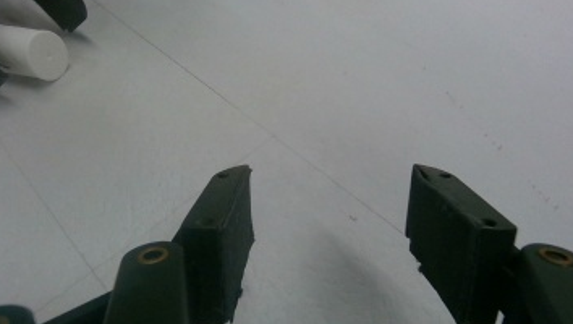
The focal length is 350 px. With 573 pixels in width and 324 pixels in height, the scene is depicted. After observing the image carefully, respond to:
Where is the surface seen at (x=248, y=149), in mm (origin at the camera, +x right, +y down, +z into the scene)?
(-17, -6, 164)

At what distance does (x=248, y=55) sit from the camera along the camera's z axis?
20.6 cm

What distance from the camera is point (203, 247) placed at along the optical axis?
0.231 feet

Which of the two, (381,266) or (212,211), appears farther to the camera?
(381,266)

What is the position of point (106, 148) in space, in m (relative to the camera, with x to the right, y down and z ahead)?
(-0.083, -0.006, 0.165)

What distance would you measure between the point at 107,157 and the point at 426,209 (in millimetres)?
138

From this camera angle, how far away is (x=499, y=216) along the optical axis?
0.070m

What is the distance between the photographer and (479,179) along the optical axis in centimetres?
15.4

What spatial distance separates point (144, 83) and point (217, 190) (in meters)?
0.130

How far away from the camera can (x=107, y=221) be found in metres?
0.142

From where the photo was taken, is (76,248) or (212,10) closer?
(76,248)

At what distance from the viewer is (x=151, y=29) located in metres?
0.222

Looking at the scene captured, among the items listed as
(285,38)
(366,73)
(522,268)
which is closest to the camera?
(522,268)

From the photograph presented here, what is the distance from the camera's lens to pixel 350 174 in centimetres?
15.5

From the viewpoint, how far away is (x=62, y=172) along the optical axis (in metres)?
0.157

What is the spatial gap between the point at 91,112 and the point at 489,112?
0.203m

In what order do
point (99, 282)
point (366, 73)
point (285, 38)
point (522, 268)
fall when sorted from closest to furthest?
1. point (522, 268)
2. point (99, 282)
3. point (366, 73)
4. point (285, 38)

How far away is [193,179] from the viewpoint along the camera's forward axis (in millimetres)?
154

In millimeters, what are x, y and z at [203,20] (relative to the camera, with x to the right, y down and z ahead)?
(-53, -91, 229)

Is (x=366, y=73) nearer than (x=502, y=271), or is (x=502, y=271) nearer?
(x=502, y=271)

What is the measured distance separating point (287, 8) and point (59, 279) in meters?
0.199

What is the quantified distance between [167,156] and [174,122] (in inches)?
0.82

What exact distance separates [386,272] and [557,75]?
0.542 feet
